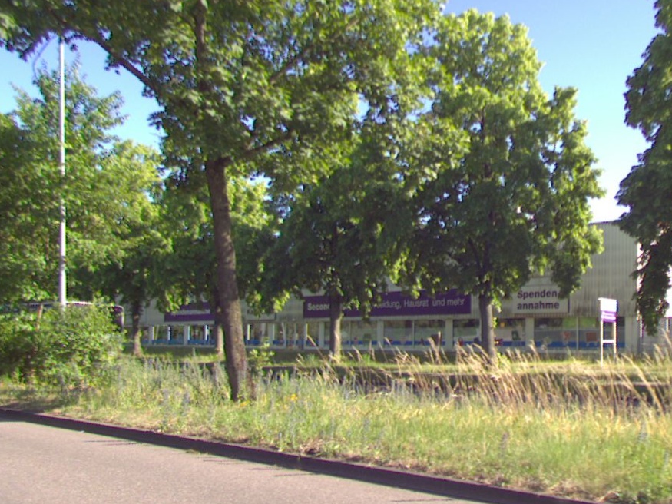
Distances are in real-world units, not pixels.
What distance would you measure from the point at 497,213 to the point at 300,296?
13608 mm

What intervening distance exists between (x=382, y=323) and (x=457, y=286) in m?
13.0

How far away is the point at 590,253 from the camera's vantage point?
33.5 m

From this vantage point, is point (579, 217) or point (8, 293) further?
point (579, 217)

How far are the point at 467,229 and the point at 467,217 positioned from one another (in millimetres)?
457

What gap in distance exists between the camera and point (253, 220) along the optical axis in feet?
147

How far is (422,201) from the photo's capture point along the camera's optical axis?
3133 cm

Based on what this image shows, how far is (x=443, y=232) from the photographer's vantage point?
3270cm

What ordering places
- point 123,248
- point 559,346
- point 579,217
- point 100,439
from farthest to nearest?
point 559,346, point 579,217, point 123,248, point 100,439

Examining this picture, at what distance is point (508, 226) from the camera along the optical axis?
29224mm

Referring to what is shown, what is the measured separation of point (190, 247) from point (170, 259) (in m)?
1.59

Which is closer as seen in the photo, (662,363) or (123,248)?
(123,248)

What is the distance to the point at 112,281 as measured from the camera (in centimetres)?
5078

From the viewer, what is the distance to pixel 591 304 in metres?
37.9

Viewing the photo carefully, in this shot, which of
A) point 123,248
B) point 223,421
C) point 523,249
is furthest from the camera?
point 523,249

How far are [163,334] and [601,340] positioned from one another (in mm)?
41758

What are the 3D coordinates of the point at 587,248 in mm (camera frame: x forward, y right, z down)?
(33730, 11392, -171)

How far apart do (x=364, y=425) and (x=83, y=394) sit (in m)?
6.79

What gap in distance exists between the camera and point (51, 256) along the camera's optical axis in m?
19.6

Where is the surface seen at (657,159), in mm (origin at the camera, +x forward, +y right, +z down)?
(24773, 10718, -3018)

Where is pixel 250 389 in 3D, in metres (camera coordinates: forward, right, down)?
(12.80, -1.38, 2.22)

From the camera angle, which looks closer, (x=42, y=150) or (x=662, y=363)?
(x=42, y=150)

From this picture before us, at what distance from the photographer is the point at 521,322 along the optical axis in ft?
135
